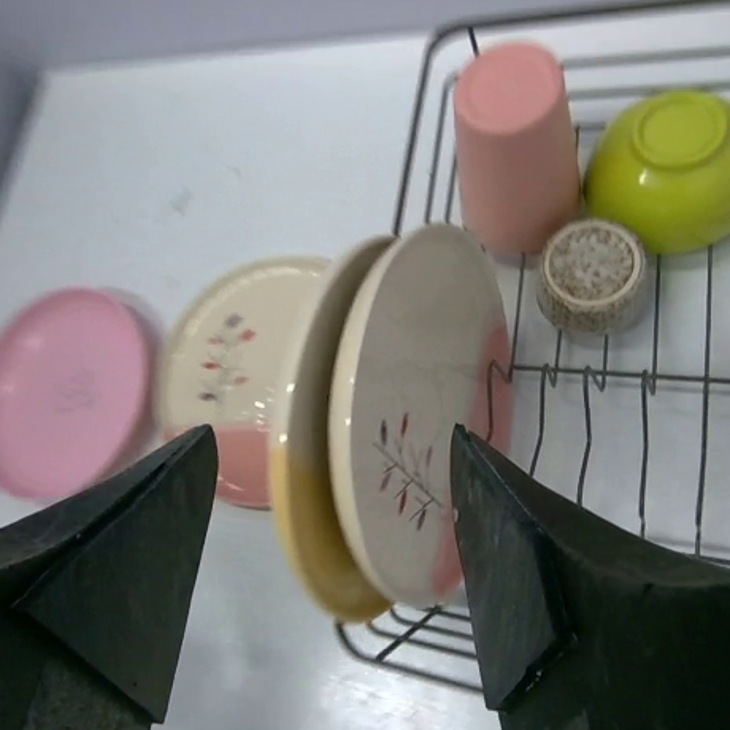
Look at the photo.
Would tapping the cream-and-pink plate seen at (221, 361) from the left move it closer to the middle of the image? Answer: Yes.
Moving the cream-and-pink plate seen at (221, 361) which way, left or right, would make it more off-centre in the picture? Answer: Left.
